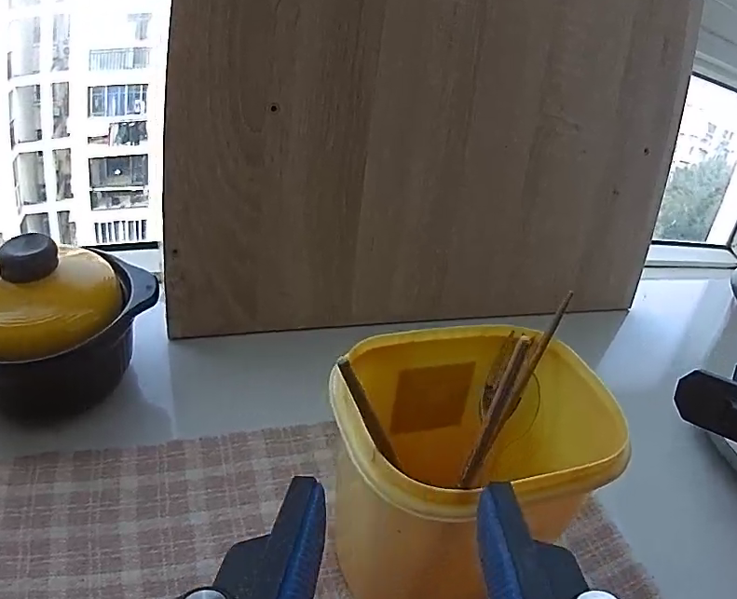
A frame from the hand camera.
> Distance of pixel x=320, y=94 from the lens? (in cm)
It's 45.3cm away.
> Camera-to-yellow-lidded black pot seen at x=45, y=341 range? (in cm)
35.4cm, roughly.
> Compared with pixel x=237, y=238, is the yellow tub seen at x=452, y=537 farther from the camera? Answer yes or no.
no
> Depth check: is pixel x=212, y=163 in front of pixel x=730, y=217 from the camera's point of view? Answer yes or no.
yes
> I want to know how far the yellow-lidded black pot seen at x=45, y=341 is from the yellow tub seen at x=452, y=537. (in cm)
It's about 29.8cm.
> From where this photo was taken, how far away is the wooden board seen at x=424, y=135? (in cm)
Estimated at 49.8cm.
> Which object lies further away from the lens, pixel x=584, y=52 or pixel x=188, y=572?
pixel x=584, y=52
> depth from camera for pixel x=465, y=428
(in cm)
That's 36.0cm.
